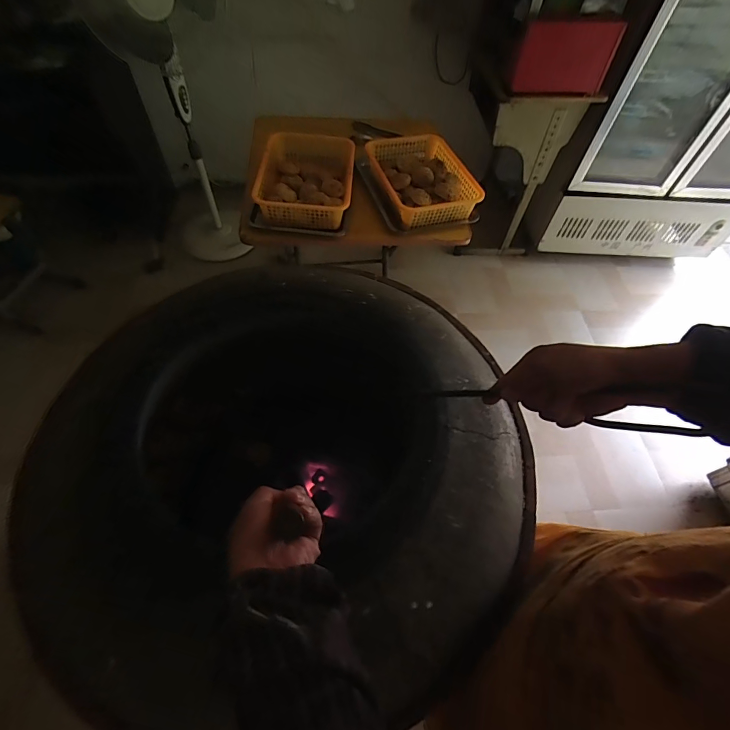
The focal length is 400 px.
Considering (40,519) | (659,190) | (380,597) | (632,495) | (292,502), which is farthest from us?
(659,190)

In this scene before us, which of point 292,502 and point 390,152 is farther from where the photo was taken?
point 390,152

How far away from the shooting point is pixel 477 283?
7.234 feet

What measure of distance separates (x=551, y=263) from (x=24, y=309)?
269.8 cm

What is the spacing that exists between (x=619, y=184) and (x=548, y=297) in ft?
1.993

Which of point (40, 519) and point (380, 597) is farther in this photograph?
point (40, 519)

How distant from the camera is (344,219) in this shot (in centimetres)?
122.5

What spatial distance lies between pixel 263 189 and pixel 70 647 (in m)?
1.111

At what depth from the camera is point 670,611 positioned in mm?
210

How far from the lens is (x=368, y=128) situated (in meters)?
1.559

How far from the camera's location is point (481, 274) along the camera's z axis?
225.4 cm

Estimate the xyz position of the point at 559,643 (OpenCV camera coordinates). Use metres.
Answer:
(0.161, 0.231, 0.330)

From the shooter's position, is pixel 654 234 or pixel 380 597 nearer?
pixel 380 597

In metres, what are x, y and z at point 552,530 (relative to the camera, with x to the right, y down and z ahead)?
(0.299, 0.264, 0.634)

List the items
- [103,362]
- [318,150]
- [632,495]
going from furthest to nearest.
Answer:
1. [632,495]
2. [318,150]
3. [103,362]

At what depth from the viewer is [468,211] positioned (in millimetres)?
1213

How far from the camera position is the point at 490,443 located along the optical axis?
1.917 ft

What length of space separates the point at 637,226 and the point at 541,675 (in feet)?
7.925

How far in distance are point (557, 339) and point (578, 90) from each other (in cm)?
111.9

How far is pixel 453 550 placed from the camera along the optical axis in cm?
49.3

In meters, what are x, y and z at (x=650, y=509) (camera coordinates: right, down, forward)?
(1.044, 0.528, 1.453)

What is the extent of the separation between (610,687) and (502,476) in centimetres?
32.7

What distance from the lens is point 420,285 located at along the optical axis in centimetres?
212.2
